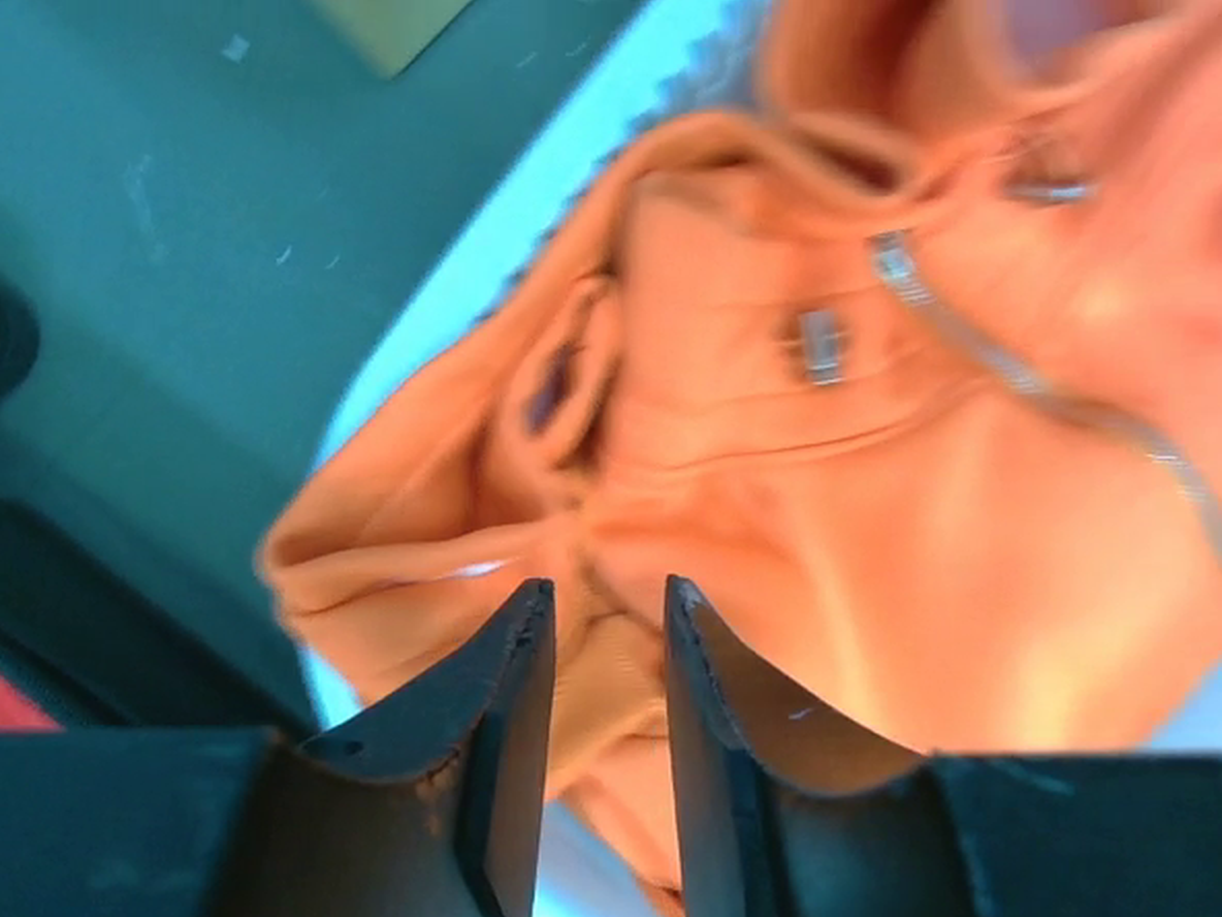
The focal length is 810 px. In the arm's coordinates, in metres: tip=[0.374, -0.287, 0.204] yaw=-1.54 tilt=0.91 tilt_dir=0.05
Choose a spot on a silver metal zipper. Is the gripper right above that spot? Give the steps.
Silver metal zipper: at (894, 267)
Spot straight below the gripper: (615, 578)
Gap right in the picture ≈ 0.084 m
Gap up in the picture ≈ 0.092 m
Picture right, in the arm's axes = (cos(yaw), sin(yaw)) = (cos(-1.54), sin(-1.54)) = (0.031, -1.000)
Picture up, in the arm's axes = (-sin(yaw), cos(yaw)) = (1.000, 0.031)
Move = gap right · picture right + gap up · picture up = 0.084 · (0.031, -1.000) + 0.092 · (1.000, 0.031) = (0.095, -0.081) m
New position = tip + move = (0.374, -0.287) + (0.095, -0.081) = (0.469, -0.368) m
Distance to move = √(0.095² + (-0.081)²) = 0.125 m
Lined up (within 0.02 m)? 0.125 ≥ 0.02, so no
